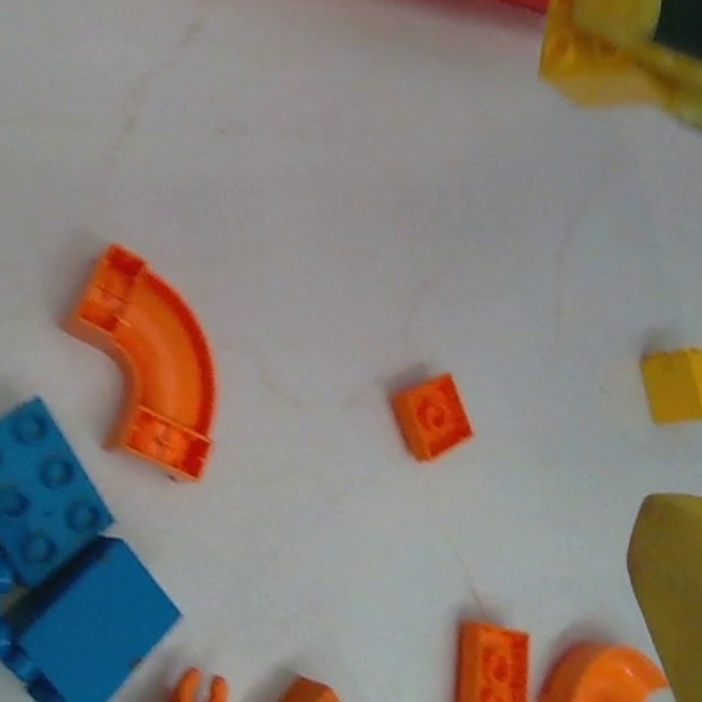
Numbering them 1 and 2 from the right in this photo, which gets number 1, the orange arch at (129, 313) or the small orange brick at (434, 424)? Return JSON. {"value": "the small orange brick"}
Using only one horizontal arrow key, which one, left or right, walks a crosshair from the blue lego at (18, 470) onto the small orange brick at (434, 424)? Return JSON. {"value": "right"}
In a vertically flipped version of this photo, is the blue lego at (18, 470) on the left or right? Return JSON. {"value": "left"}
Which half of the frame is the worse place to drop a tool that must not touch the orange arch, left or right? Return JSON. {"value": "left"}
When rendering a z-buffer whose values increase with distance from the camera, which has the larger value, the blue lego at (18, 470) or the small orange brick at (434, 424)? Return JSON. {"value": "the small orange brick"}
